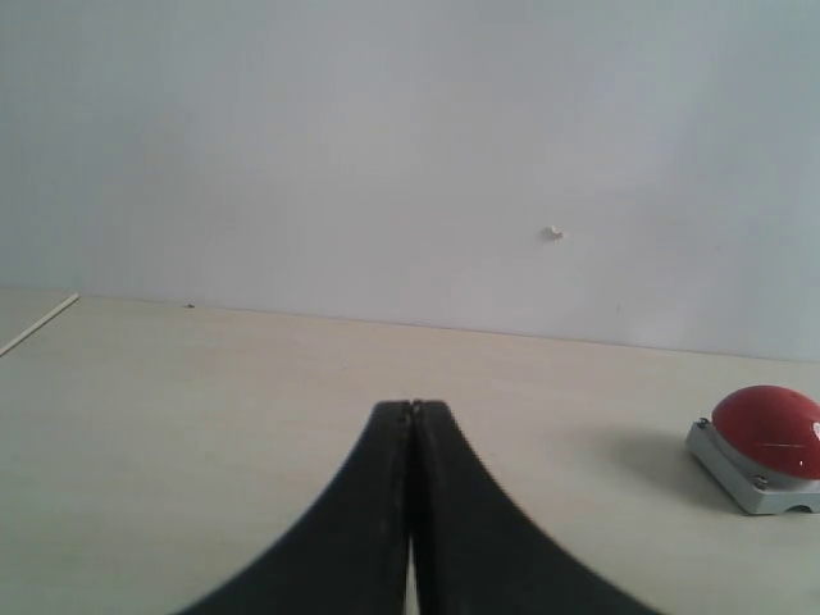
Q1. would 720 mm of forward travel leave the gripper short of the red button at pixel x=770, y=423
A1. no

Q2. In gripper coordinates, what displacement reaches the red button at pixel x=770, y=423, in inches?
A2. right 10.3, down 7.4, forward 11.6

